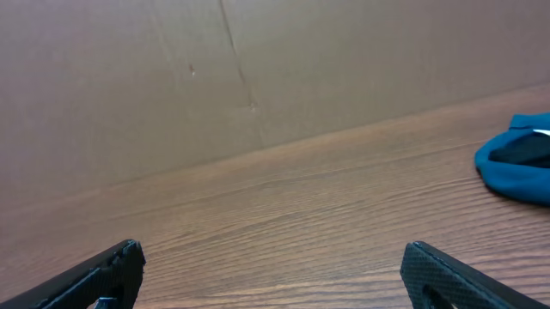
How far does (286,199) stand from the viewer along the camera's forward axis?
1.460ft

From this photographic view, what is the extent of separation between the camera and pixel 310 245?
343 mm

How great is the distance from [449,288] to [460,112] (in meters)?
0.57

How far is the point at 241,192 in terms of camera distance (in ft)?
1.66

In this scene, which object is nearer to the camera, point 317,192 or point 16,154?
point 317,192

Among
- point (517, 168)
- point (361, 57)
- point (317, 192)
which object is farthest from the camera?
point (361, 57)

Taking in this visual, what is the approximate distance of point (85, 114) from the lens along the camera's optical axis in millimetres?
642

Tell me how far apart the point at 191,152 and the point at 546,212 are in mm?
617

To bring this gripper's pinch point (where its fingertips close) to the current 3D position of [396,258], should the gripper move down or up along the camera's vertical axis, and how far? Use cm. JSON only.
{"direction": "down", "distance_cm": 7.7}

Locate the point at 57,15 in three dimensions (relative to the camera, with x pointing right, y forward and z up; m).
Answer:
(-0.431, 0.552, 0.275)

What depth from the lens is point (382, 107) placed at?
59.4 centimetres

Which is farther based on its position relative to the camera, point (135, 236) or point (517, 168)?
point (135, 236)

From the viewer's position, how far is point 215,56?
0.57m

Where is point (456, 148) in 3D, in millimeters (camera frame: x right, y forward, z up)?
(291, 437, 8)

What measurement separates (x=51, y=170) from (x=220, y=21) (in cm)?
58.8

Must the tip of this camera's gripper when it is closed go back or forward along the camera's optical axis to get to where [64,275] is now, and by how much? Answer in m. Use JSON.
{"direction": "back", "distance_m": 0.029}

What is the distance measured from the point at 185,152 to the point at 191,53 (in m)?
0.23

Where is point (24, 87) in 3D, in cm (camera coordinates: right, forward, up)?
(-55.9, 62.3, 14.8)

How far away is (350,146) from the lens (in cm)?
54.5

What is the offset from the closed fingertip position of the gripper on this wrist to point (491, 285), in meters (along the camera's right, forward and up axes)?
(0.050, -0.032, 0.005)

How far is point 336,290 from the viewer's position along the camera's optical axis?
11.05 inches

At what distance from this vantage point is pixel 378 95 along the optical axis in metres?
0.58

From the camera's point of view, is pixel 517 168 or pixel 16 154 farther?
pixel 16 154

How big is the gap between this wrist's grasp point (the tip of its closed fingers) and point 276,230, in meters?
0.30

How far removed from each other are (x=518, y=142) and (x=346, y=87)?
30.1 centimetres

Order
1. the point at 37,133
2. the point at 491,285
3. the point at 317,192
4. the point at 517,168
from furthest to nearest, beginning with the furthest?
the point at 37,133, the point at 317,192, the point at 517,168, the point at 491,285

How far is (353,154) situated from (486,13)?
1.175ft
